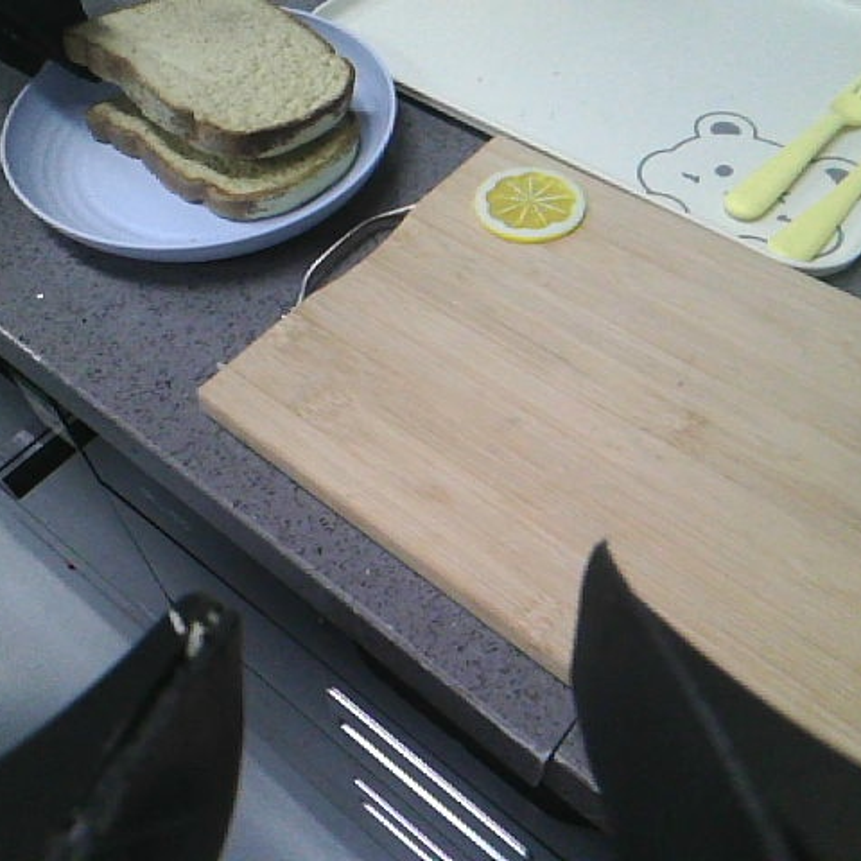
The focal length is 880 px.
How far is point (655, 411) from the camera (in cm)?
39.0
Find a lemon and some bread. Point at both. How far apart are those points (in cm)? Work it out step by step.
Lemon: pixel (530, 205), depth ≈ 46.7 cm
Bread: pixel (232, 76), depth ≈ 47.7 cm
Difference across the image ≈ 17.4 cm
Depth difference = 47.7 - 46.7 = 1.0 cm
Straight-line distance = √(difference across the image² + depth difference²) = √(17.4² + 1.0²) = 17.4 cm
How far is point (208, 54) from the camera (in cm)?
48.7
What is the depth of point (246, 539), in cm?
39.3
